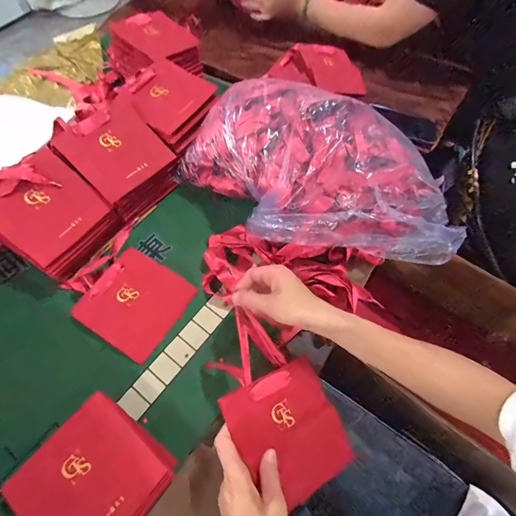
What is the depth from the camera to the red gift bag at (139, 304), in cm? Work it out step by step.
Opposite edges: (80, 269), (162, 341)
Actual span across the line of sight ≈ 17.5 cm
Apparent span = √((162 − 80)² + (341 − 269)²) = 109 px
Focal length ≈ 320 px
Distance = focal length × actual span ÷ apparent span = 320 × 17.5 ÷ 109 = 51.4 cm
